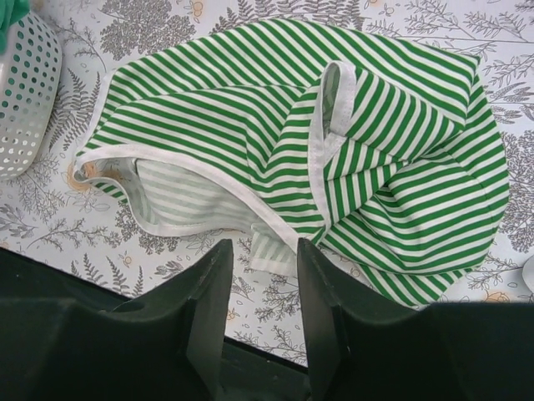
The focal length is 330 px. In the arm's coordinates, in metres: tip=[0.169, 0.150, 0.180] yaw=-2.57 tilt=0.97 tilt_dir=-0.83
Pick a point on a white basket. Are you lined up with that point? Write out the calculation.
White basket: at (30, 62)
Going straight down, the gripper lands at: (309, 237)
Gap right in the image ≈ -0.278 m
Gap up in the image ≈ 0.180 m
Image right, in the arm's axes = (cos(yaw), sin(yaw)) = (cos(-2.57), sin(-2.57)) = (-0.841, -0.541)
Image up, in the arm's axes = (-sin(yaw), cos(yaw)) = (0.541, -0.841)
Move = gap right · image right + gap up · image up = -0.278 · (-0.841, -0.541) + 0.180 · (0.541, -0.841) = (0.331, -0.001) m
Goal = tip + move = (0.169, 0.150) + (0.331, -0.001) = (0.500, 0.149) m
Distance to move = √(0.331² + (-0.001)²) = 0.331 m
Lined up (within 0.02 m)? 0.331 ≥ 0.02, so no
